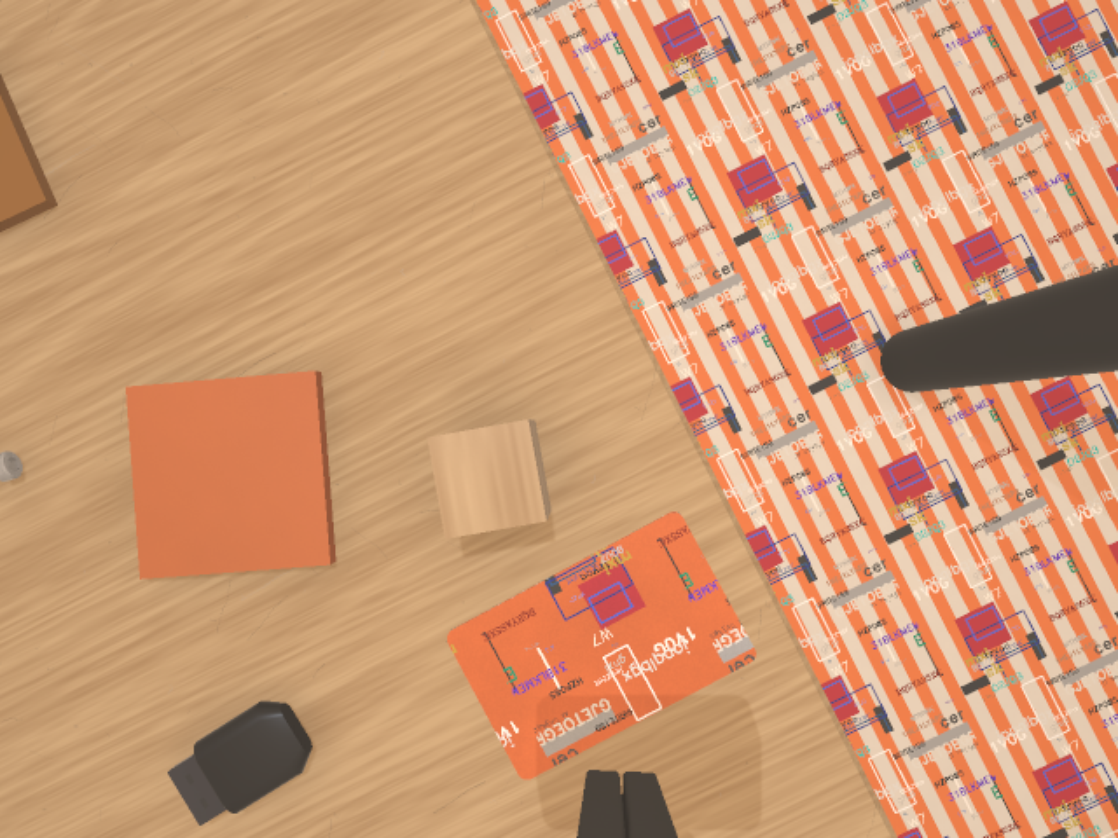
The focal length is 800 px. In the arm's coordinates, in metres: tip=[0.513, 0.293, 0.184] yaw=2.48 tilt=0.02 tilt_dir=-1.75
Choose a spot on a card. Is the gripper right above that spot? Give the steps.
Card: pixel (601, 645)
Going straight down, the gripper lands at: (608, 655)
Error right in the picture ≈ -0.002 m
Error up in the picture ≈ 0.003 m
Picture right, in the arm's axes = (cos(yaw), sin(yaw)) = (cos(2.48), sin(2.48)) = (-0.789, 0.614)
Picture up, in the arm's axes = (-sin(yaw), cos(yaw)) = (-0.614, -0.789)
Move = error right × picture right + error up × picture up = -0.002 × (-0.789, 0.614) + 0.003 × (-0.614, -0.789) = (0.000, -0.004) m
Target = tip + move = (0.513, 0.293) + (0.000, -0.004) = (0.513, 0.289) m
Length of the move = √(0.000² + (-0.004)²) = 0.004 m
Lined up (within 0.02 m)? 0.004 < 0.02, so yes
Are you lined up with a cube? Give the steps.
Cube: pixel (489, 479)
Going straight down, the gripper lands at: (608, 655)
Error right in the picture ≈ -0.037 m
Error up in the picture ≈ 0.057 m
Picture right, in the arm's axes = (cos(yaw), sin(yaw)) = (cos(2.48), sin(2.48)) = (-0.789, 0.614)
Picture up, in the arm's axes = (-sin(yaw), cos(yaw)) = (-0.614, -0.789)
Move = error right × picture right + error up × picture up = -0.037 × (-0.789, 0.614) + 0.057 × (-0.614, -0.789) = (-0.006, -0.068) m
Target = tip + move = (0.513, 0.293) + (-0.006, -0.068) = (0.507, 0.225) m
Length of the move = √((-0.006)² + (-0.068)²) = 0.068 m
Lined up (within 0.02 m)? 0.068 ≥ 0.02, so no
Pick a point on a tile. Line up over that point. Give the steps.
Tile: pixel (231, 475)
Going straight down, the gripper lands at: (608, 655)
Error right in the picture ≈ -0.123 m
Error up in the picture ≈ 0.054 m
Picture right, in the arm's axes = (cos(yaw), sin(yaw)) = (cos(2.48), sin(2.48)) = (-0.789, 0.614)
Picture up, in the arm's axes = (-sin(yaw), cos(yaw)) = (-0.614, -0.789)
Move = error right × picture right + error up × picture up = -0.123 × (-0.789, 0.614) + 0.054 × (-0.614, -0.789) = (0.064, -0.118) m
Target = tip + move = (0.513, 0.293) + (0.064, -0.118) = (0.577, 0.175) m
Length of the move = √(0.064² + (-0.118)²) = 0.134 m
Already lined up (within 0.02 m)? 0.134 ≥ 0.02, so no
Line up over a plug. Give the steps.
Plug: pixel (243, 762)
Going straight down, the gripper lands at: (608, 655)
Error right in the picture ≈ -0.113 m
Error up in the picture ≈ -0.035 m
Picture right, in the arm's axes = (cos(yaw), sin(yaw)) = (cos(2.48), sin(2.48)) = (-0.789, 0.614)
Picture up, in the arm's axes = (-sin(yaw), cos(yaw)) = (-0.614, -0.789)
Move = error right × picture right + error up × picture up = -0.113 × (-0.789, 0.614) + (-0.035) × (-0.614, -0.789) = (0.111, -0.042) m
Target = tip + move = (0.513, 0.293) + (0.111, -0.042) = (0.624, 0.251) m
Length of the move = √(0.111² + (-0.042)²) = 0.119 m
Already lined up (within 0.02 m)? 0.119 ≥ 0.02, so no
